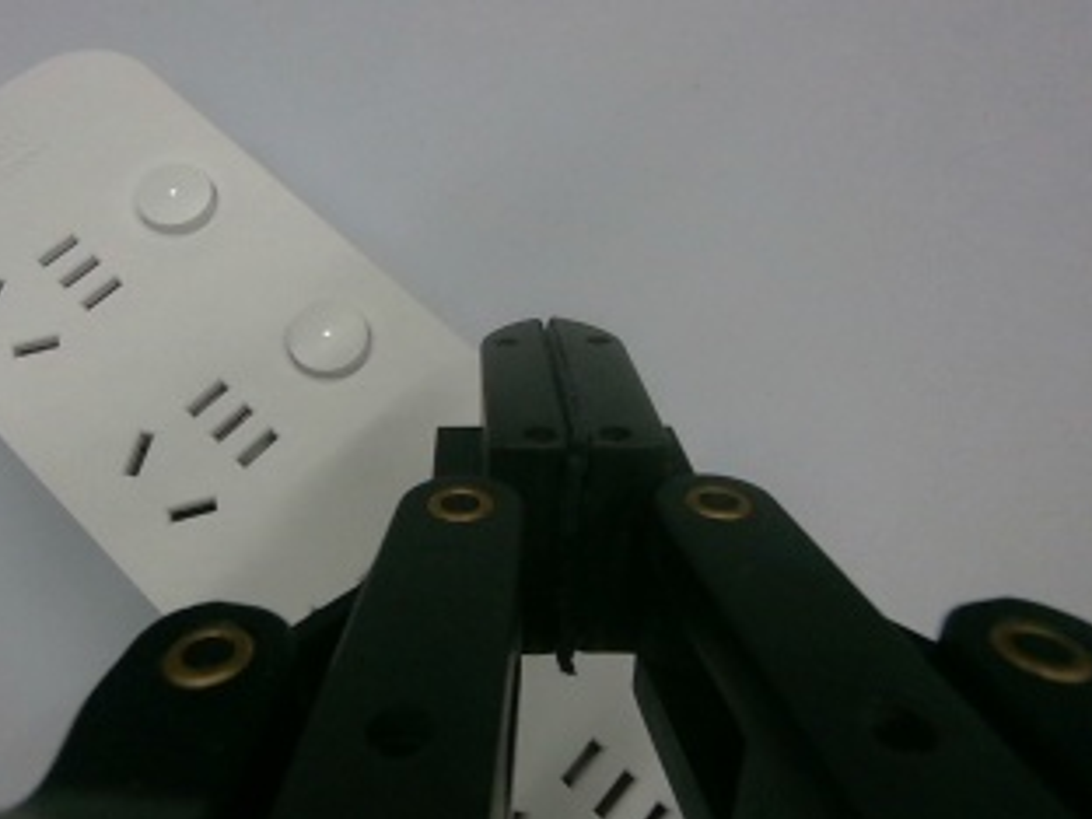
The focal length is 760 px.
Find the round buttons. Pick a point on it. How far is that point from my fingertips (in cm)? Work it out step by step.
Where the fingertips would meet: at (523, 387), depth: about 10.8 cm
Round buttons: at (327, 341), depth: about 13.5 cm
Ahead = object depth - fingertip depth = 13.5 - 10.8 = 2.7 cm
Right of the fingertips: about -3.4 cm
Down from the fingertips: about -0.9 cm
Total distance = sqrt(ahead^2 + right^2 + down^2) = sqrt(2.7^2 + (-3.4)^2 + (-0.9)^2) = 4.4 cm
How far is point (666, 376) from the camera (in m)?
0.171
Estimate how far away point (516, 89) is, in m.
0.199
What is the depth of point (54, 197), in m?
0.143
